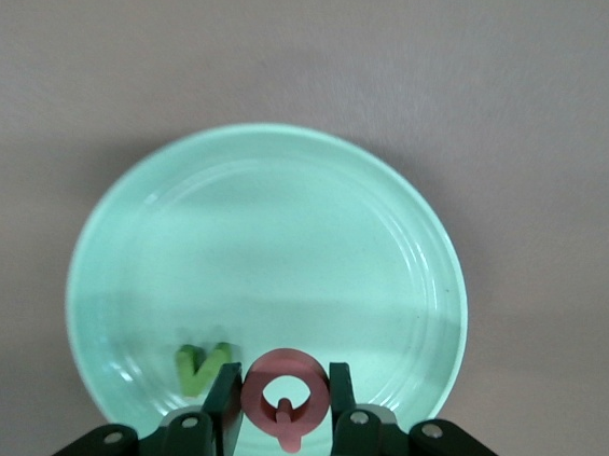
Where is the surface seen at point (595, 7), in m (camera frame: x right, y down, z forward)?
(0.137, -0.104, 0.193)

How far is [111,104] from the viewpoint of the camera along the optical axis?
0.691 feet

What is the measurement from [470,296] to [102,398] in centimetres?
20.3

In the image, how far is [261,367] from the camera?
144 mm

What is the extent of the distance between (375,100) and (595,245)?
5.47 inches

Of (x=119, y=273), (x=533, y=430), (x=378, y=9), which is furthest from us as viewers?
(x=533, y=430)

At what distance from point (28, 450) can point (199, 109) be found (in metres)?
0.232

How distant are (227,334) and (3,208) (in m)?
0.137

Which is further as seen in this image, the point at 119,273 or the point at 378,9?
the point at 119,273

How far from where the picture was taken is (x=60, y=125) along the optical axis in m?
0.214

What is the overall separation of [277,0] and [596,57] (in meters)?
0.155

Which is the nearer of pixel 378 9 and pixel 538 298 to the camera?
pixel 378 9

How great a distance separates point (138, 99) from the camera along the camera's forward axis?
210 mm

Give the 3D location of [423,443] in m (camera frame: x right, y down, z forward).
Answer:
(0.030, 0.054, 0.102)

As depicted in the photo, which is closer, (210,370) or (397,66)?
(397,66)

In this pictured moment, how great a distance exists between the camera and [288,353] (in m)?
0.148

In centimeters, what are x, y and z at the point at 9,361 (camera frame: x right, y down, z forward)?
(-17.2, 7.8, 24.3)

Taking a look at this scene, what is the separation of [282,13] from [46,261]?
0.592 feet

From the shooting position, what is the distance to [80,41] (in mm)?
205

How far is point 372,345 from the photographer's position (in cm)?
22.5

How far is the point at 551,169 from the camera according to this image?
8.22 inches

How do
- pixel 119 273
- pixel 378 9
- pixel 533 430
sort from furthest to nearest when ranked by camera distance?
1. pixel 533 430
2. pixel 119 273
3. pixel 378 9

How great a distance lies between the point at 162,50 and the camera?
20.5 cm
